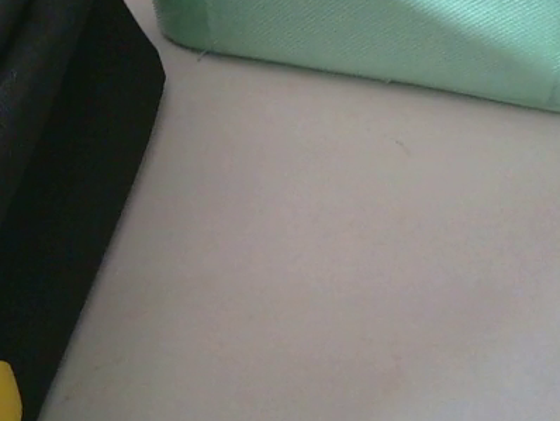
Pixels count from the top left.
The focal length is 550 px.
Tell me: point <298, 269> or point <156, 99>, which is nearer the camera?
A. point <156, 99> B. point <298, 269>
B
Tell me: point <194, 49> or point <163, 225>, which is nearer the camera?
A. point <163, 225> B. point <194, 49>
A
Tell me: point <557, 37> or point <466, 109>, which is nearer the camera?
A. point <557, 37> B. point <466, 109>
A
Is point <436, 38> out past 22 inches from the camera?
A. No B. Yes
A
What is the Euclidean distance between point <466, 109> and point <156, 99>?
A. 11 inches B. 5 inches
B
